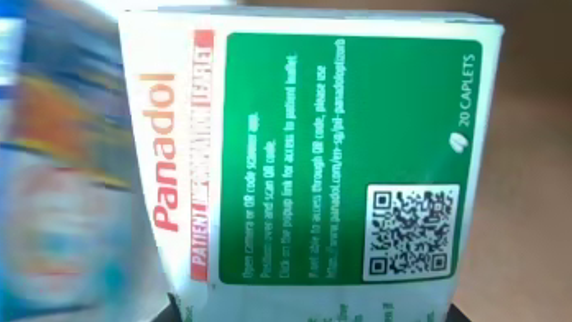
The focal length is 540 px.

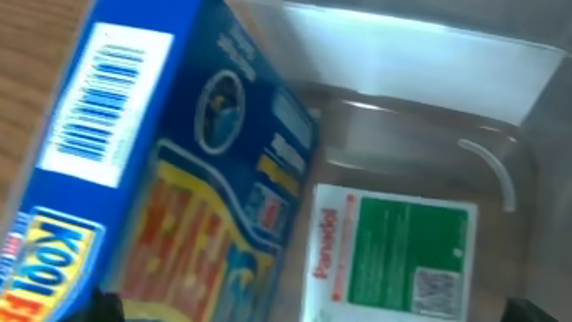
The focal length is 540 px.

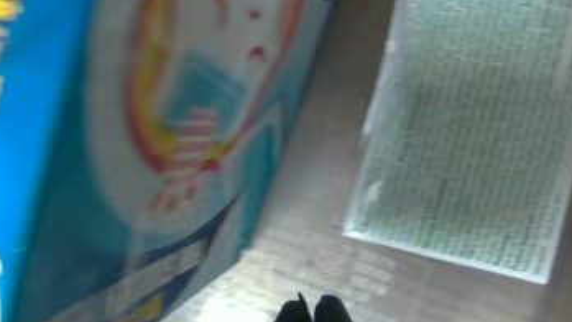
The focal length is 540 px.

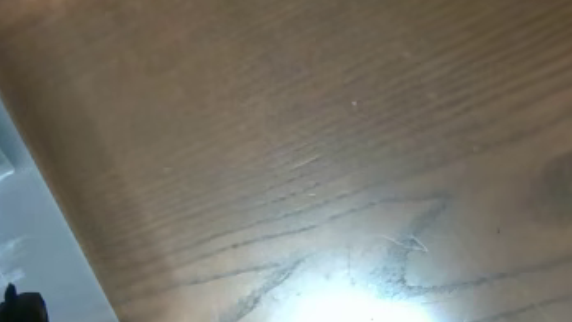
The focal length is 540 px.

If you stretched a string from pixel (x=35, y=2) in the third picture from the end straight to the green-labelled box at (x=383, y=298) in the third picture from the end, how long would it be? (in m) The segment joining pixel (x=35, y=2) in the third picture from the end and the green-labelled box at (x=383, y=298) in the third picture from the end has a length of 0.212 m.
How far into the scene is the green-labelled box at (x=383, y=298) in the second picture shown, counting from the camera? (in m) Along the camera's viewing axis, the green-labelled box at (x=383, y=298) in the second picture shown is 0.163 m out.
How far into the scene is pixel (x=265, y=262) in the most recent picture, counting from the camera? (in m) The depth of pixel (x=265, y=262) in the most recent picture is 0.300 m.
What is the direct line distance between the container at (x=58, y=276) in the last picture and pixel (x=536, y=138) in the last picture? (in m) The estimated distance from pixel (x=536, y=138) in the last picture to the container at (x=58, y=276) in the last picture is 0.277 m.
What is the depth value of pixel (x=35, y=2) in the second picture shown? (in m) The distance from the camera to pixel (x=35, y=2) in the second picture shown is 0.257 m.
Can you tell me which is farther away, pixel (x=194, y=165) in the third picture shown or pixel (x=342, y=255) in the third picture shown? Between pixel (x=194, y=165) in the third picture shown and pixel (x=342, y=255) in the third picture shown, the more distant from the lens is pixel (x=342, y=255) in the third picture shown.
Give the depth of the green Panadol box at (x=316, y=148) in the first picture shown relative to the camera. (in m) The green Panadol box at (x=316, y=148) in the first picture shown sits 0.070 m from the camera.
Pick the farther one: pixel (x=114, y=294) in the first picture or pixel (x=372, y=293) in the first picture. In terms of distance to the camera, between pixel (x=114, y=294) in the first picture and pixel (x=372, y=293) in the first picture the larger belongs to pixel (x=114, y=294) in the first picture.
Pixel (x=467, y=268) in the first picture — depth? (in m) Pixel (x=467, y=268) in the first picture has a depth from the camera of 0.286 m.
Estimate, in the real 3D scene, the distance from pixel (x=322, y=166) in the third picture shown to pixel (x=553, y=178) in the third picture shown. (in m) The actual distance between pixel (x=322, y=166) in the third picture shown and pixel (x=553, y=178) in the third picture shown is close to 0.066 m.
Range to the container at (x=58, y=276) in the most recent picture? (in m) Seen from the camera, the container at (x=58, y=276) in the most recent picture lies at a depth of 0.318 m.
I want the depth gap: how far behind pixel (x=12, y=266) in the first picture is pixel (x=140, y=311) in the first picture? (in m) Pixel (x=140, y=311) in the first picture is farther from the camera than pixel (x=12, y=266) in the first picture by 0.078 m.
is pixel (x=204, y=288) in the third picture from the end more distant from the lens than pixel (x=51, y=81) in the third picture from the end No.
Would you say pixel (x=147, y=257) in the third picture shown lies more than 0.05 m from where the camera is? Yes.
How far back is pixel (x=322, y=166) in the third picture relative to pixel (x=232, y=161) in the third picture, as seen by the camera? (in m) Behind pixel (x=232, y=161) in the third picture, at a greater camera distance, sits pixel (x=322, y=166) in the third picture, by 0.038 m.
